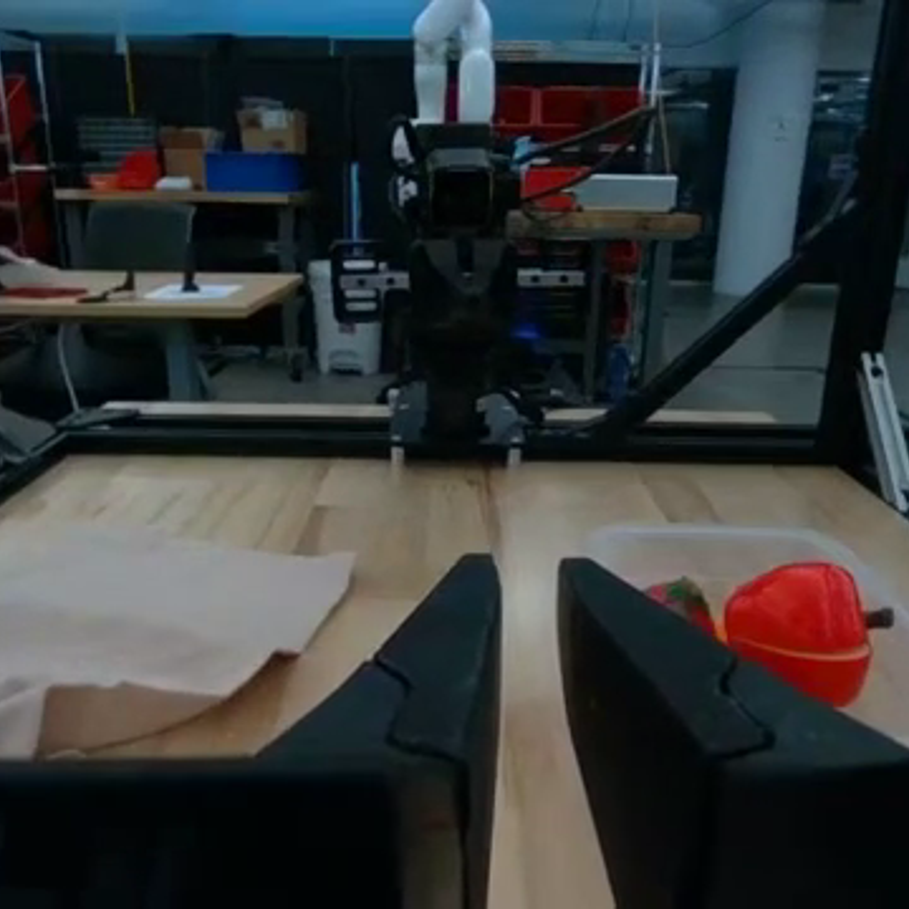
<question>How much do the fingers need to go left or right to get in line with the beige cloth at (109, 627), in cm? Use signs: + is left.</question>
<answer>20.0</answer>
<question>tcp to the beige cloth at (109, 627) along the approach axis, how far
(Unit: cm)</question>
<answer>29.1</answer>
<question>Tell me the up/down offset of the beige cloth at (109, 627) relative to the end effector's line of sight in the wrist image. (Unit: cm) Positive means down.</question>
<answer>18.2</answer>
